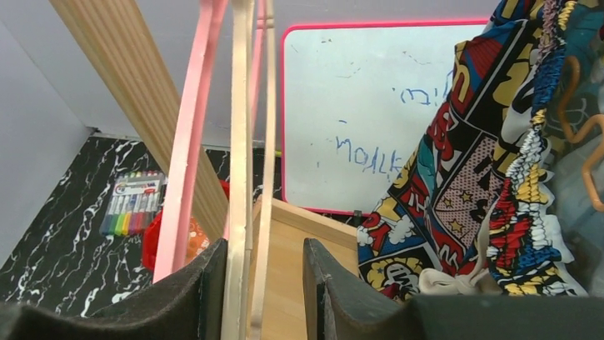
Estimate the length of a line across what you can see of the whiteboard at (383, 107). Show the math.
Real size ≈ 25.3 cm
Edges: (383, 24), (383, 192)
Size in the image = 192 - 24 = 168 px
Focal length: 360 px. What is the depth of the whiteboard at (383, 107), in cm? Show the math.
Depth = focal length × real size / size in the image = 360 × 25.3 / 168 = 54.2 cm
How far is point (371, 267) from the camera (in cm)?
56.8
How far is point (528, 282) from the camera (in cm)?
20.6
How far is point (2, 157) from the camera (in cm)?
67.2
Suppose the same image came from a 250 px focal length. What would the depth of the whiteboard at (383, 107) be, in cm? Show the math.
Depth = focal length × real size / size in the image = 250 × 25.3 / 168 = 37.6 cm
